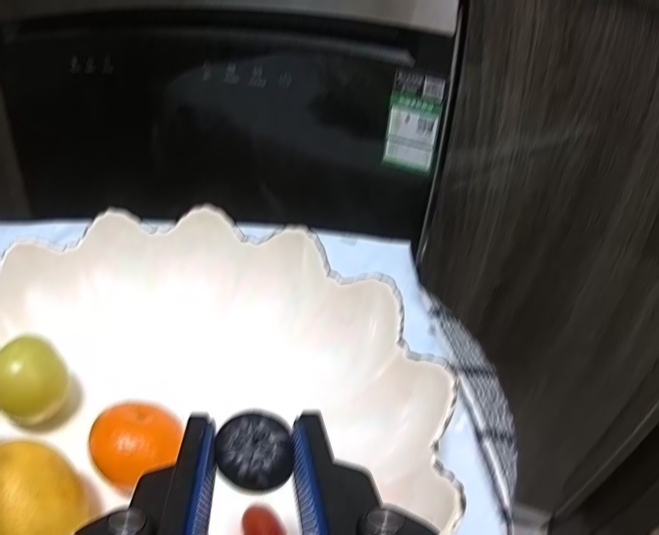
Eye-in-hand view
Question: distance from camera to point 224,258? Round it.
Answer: 11 inches

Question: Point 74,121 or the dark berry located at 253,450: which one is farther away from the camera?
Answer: Point 74,121

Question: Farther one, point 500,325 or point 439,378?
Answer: Point 500,325

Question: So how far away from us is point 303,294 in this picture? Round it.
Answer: 11 inches

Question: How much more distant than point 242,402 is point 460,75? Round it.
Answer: 4 inches

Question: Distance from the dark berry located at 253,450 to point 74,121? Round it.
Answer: 22 inches

